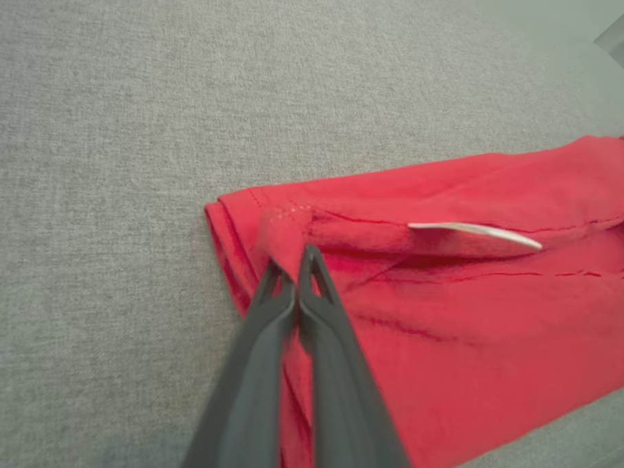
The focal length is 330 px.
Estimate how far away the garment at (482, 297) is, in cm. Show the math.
Actual span: about 14.5 cm
Edge pixels: (461, 158), (505, 442)
Span in pixels = sqrt((505 - 461)^2 + (442 - 158)^2) = 287 px
Distance = focal length * actual span / span in pixels = 330 * 14.5 / 287 = 16.7 cm
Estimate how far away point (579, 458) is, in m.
0.167
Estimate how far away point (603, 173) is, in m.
0.213
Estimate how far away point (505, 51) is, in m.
0.293
